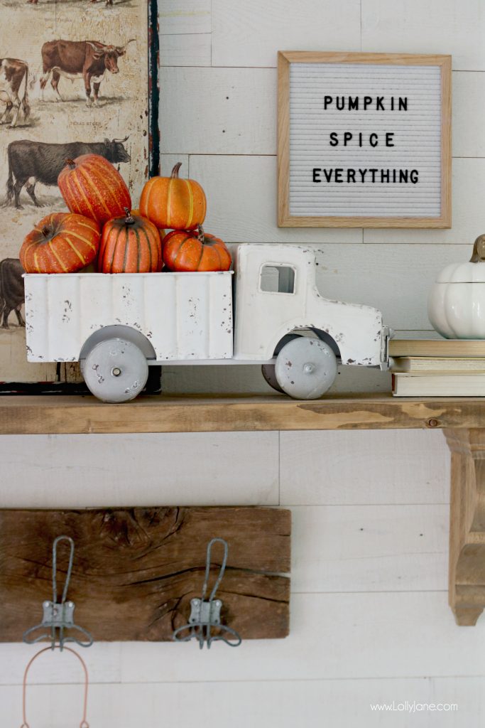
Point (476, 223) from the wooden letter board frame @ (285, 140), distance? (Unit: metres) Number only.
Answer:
0.313
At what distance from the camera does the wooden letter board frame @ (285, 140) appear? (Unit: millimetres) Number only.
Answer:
1577
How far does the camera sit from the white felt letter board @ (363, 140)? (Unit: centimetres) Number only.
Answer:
158.8
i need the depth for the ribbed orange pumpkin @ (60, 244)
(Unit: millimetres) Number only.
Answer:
1349
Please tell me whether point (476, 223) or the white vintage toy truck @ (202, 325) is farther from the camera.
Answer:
point (476, 223)
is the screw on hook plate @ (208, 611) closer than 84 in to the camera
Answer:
yes
